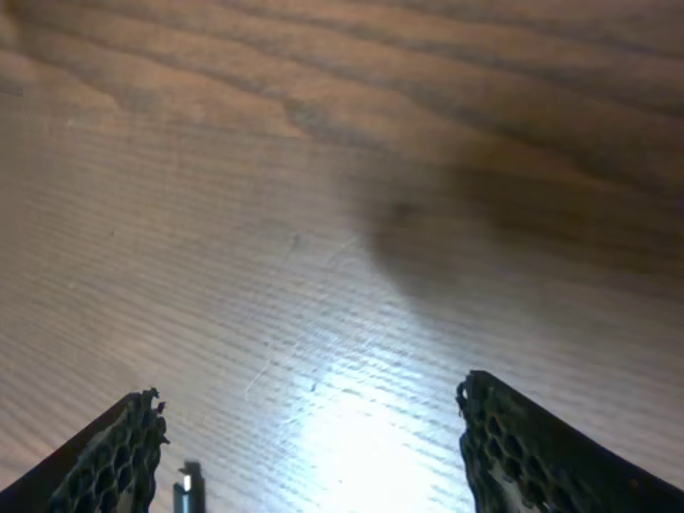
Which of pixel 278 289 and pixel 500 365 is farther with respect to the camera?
pixel 278 289

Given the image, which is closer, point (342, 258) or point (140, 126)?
point (342, 258)

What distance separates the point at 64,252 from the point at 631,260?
0.713 feet

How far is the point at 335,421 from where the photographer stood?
6.47 inches

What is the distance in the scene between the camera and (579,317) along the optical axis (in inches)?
5.48

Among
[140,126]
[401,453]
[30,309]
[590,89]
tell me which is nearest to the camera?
[590,89]

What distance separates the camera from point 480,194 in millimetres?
146

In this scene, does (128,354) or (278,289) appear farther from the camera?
(128,354)

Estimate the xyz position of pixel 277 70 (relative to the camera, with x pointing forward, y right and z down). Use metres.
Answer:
(0.164, -0.024, -0.067)

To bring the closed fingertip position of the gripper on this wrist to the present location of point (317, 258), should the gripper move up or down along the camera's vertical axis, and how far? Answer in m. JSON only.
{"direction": "up", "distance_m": 0.034}

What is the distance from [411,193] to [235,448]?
118mm

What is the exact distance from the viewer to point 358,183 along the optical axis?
0.157 m

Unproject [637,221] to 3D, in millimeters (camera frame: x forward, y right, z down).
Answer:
(134, 80, -10)

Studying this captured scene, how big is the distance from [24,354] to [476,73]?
234 millimetres

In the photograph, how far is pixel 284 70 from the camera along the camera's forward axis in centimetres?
16.3

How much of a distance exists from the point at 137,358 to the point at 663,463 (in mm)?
184

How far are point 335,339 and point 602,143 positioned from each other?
99 millimetres

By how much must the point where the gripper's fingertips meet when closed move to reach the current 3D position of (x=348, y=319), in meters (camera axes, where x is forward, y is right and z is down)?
(0.067, 0.012, -0.013)

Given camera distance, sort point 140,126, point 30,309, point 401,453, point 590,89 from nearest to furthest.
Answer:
1. point 590,89
2. point 401,453
3. point 140,126
4. point 30,309

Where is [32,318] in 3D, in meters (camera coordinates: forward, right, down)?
(0.211, -0.152, 0.030)

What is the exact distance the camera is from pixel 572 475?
64mm

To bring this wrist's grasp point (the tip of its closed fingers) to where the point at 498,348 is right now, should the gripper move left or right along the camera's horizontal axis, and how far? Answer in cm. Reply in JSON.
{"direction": "right", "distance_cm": 5.7}

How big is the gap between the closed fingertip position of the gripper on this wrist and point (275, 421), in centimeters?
8.4

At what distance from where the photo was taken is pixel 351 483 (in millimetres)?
164

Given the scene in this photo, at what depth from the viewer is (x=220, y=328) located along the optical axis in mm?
177

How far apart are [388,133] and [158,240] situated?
10.1 cm

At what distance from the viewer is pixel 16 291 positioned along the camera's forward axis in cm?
21.3
